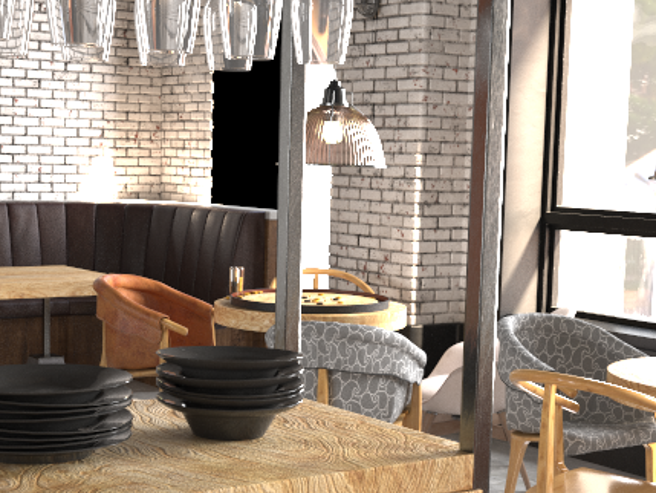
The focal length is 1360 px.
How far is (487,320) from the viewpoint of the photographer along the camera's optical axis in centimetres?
225

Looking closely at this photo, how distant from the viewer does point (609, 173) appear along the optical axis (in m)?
7.24

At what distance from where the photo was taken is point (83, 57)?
7.46ft

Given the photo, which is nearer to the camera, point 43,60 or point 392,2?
point 392,2

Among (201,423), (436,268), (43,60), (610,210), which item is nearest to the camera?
(201,423)

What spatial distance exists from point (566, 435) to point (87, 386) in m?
3.12

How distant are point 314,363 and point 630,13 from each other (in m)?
3.06

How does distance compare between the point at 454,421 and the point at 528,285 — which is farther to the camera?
the point at 528,285

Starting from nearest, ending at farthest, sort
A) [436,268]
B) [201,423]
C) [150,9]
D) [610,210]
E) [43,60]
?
[150,9], [201,423], [610,210], [436,268], [43,60]

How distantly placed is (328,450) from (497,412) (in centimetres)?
416

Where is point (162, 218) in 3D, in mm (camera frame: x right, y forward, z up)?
(-1169, 9591, 198)

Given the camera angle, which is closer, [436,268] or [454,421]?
[454,421]

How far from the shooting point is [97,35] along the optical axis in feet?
6.45

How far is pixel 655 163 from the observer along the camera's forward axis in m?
6.98

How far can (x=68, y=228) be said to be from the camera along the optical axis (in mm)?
9643

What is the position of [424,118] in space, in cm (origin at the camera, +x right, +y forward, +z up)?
(53, 752, 70)

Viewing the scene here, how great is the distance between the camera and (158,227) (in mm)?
9596

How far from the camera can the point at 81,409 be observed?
2051mm

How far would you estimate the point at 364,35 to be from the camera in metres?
7.89

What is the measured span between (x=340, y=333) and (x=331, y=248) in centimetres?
316

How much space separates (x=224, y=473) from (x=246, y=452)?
0.51 feet

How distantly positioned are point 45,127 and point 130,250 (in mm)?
1208

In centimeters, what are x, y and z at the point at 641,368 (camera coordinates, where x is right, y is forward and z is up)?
(112, 483, -43)
